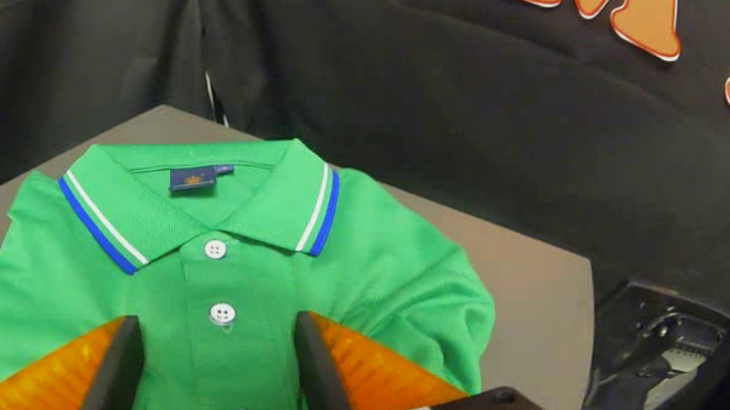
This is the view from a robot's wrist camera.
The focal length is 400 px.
**Question:** From this vantage point, how far off is the point at (x=203, y=52)? Report lengths in mm. Digits only.
**Answer:** 868

**Question:** how far apart the point at (x=371, y=396) and the point at (x=167, y=286)
Report lengths in mm. Digits only.
**Answer:** 97

**Question:** Need depth of the point at (x=469, y=75) from the camera. Report lengths in mm. Digits only.
**Answer:** 721

**Question:** How much distance separates the camera from the point at (x=169, y=358)? Report lengths in mm. Digits only.
**Answer:** 121

**Question:** the depth at the point at (x=371, y=396)? Report lengths in mm. Digits only.
**Answer:** 94

**Question:** How far into the scene is the point at (x=542, y=267), counting from the camera? Report lengths in mm. Digits only.
**Answer:** 267

**Question:** What's the camera depth reading for the point at (x=167, y=286)? Report lengths in mm. Digits only.
**Answer:** 142

**Question:** Distance between the point at (x=469, y=75) and the point at (x=169, y=358) please
Report lengths in mm. Digits only.
**Answer:** 744

